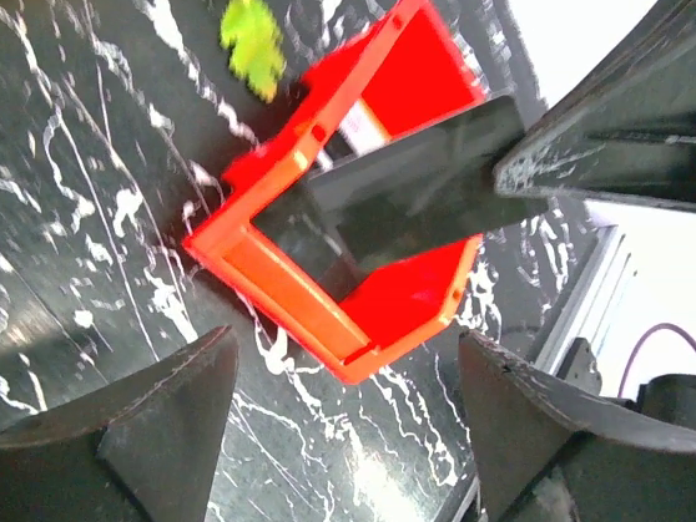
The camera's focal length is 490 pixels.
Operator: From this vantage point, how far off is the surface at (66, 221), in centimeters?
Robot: It's about 20.9 centimeters away.
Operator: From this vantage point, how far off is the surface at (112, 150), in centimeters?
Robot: It's about 22.6 centimeters away.
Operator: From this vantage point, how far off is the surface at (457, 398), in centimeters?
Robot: It's about 37.4 centimeters away.
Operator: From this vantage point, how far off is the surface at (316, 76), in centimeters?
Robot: It's about 29.8 centimeters away.
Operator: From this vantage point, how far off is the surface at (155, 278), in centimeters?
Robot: It's about 23.2 centimeters away.
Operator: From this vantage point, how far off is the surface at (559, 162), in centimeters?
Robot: It's about 17.6 centimeters away.
